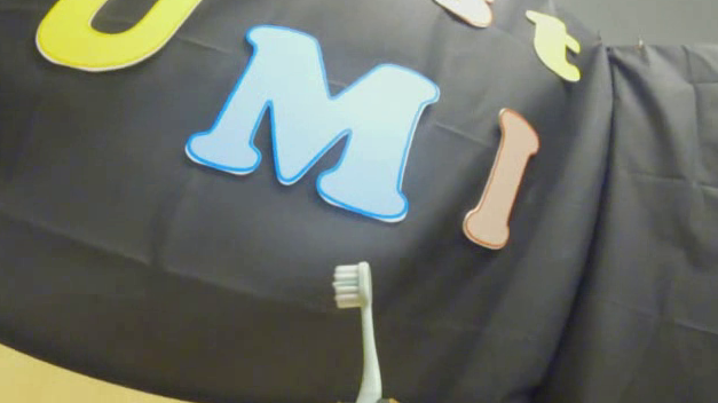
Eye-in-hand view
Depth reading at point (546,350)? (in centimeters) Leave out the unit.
92.5
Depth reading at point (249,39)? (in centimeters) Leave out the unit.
59.2
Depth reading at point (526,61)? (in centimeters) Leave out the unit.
86.6
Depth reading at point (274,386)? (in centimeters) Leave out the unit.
60.4
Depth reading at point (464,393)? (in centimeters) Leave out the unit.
80.4
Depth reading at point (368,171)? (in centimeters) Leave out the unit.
69.3
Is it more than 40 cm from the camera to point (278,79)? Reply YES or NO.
YES.
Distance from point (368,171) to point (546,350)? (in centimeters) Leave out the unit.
83.2
